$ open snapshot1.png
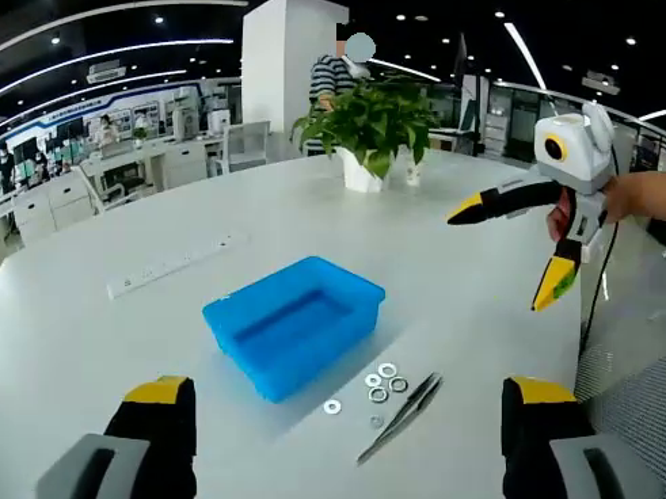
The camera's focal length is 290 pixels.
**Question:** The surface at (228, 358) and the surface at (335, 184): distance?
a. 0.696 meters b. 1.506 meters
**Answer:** a

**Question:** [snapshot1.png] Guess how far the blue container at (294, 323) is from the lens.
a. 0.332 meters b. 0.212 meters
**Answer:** a

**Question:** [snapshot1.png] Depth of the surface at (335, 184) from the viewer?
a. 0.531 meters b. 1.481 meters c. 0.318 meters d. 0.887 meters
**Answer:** d

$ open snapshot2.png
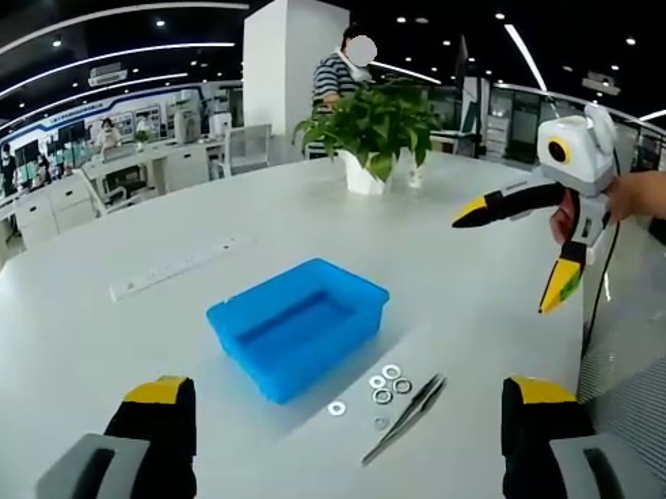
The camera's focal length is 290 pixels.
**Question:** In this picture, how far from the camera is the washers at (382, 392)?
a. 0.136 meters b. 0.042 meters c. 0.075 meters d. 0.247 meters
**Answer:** d

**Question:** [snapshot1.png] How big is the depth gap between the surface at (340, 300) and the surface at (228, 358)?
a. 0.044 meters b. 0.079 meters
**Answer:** b

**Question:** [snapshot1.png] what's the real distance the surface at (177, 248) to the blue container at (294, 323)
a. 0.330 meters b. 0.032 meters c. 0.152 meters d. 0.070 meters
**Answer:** a

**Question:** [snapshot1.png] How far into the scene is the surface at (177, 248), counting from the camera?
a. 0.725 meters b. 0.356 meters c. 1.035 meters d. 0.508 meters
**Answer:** d

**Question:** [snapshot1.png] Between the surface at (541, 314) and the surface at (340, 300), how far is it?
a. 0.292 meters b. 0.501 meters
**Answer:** a

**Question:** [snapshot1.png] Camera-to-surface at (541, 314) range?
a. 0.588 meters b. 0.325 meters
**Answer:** b

